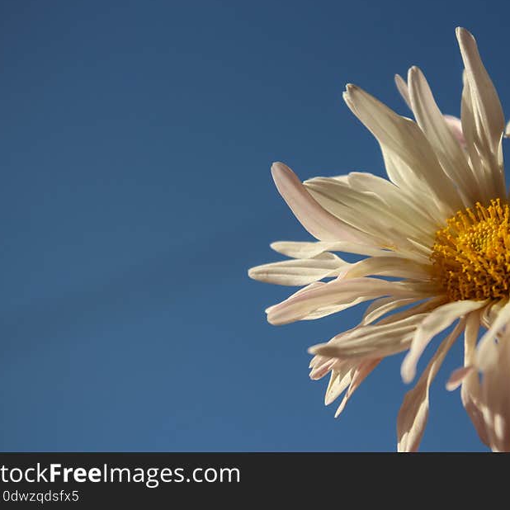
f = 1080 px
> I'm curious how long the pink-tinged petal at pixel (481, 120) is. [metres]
Approximately 0.028 m.
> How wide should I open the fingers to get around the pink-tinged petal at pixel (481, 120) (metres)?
I'd put it at 0.007 m.
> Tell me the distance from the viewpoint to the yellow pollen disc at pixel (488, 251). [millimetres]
Close to 168 mm.
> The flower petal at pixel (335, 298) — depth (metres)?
Looks like 0.160 m.
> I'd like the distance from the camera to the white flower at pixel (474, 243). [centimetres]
The white flower at pixel (474, 243) sits about 17.2 cm away.
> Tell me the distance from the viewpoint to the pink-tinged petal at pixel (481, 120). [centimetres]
Roughly 17.4 cm from the viewpoint.
